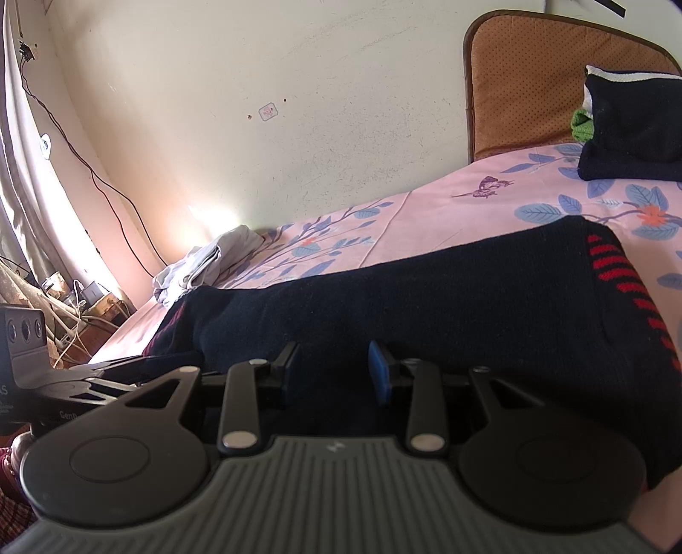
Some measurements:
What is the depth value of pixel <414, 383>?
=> Approximately 8.3 cm
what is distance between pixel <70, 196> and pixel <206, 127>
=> Approximately 46.2 cm
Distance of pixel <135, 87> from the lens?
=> Approximately 51.6 cm
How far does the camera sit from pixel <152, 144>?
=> Approximately 59.4 cm
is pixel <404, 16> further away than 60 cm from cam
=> No
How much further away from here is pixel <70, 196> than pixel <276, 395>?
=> Approximately 51.8 cm
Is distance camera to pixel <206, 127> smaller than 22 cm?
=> No
